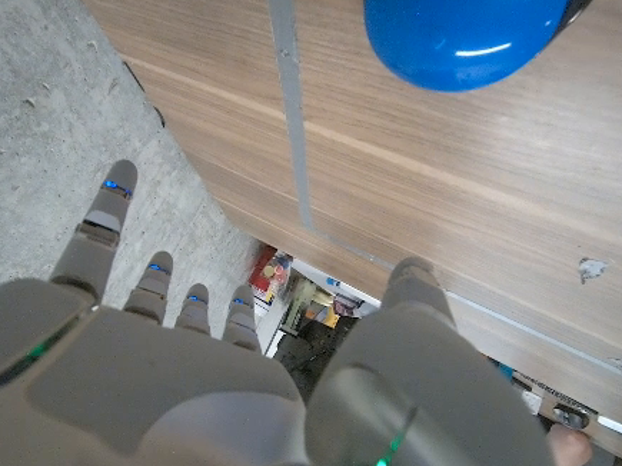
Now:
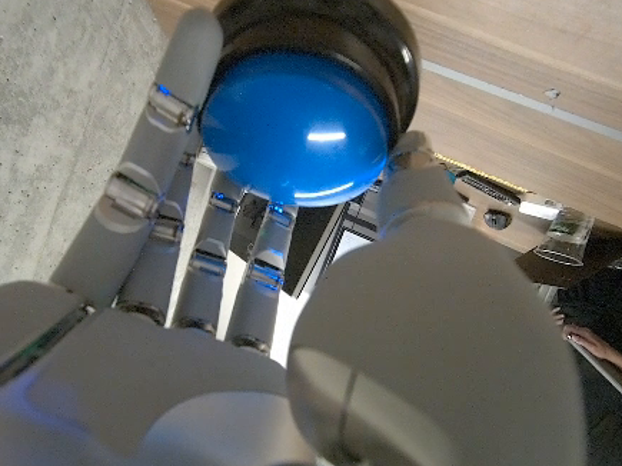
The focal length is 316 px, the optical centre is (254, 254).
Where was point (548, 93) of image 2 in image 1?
[614, 360]
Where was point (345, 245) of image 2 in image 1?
hidden
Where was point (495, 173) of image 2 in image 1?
[562, 391]
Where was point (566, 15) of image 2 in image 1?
out of view
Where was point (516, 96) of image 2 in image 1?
[577, 351]
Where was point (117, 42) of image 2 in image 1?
[190, 235]
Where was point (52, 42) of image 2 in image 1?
[138, 249]
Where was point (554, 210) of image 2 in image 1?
out of view
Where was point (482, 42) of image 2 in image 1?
[532, 310]
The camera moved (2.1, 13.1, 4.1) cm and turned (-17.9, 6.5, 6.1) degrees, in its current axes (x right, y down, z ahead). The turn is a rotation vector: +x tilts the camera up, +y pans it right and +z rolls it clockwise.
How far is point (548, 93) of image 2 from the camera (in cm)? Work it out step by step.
Same point in image 1: (614, 360)
Lens distortion: small, but non-square pixels can throw off triangulation
Depth ≈ 39.7 cm
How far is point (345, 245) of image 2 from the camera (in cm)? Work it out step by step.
Same point in image 1: hidden, so can't triangulate
Depth ≈ 215.6 cm
